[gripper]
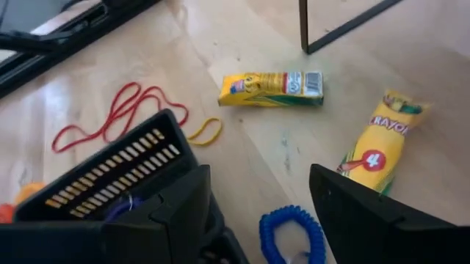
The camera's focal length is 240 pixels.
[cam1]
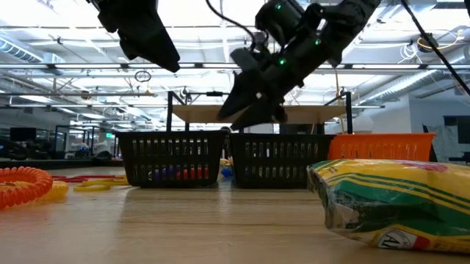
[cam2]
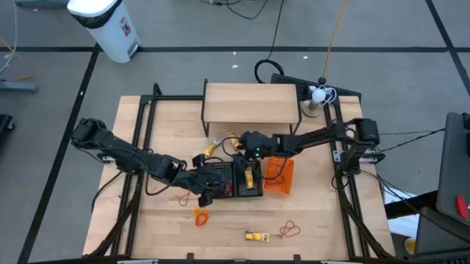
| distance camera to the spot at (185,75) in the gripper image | 29.1 centimetres. |
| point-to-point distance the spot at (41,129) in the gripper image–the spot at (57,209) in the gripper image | 18.0 centimetres. |
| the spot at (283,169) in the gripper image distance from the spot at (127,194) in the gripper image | 15.0 centimetres. |
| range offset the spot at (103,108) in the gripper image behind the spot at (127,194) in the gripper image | 8.3 centimetres. |
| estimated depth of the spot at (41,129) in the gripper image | 32.9 centimetres. |
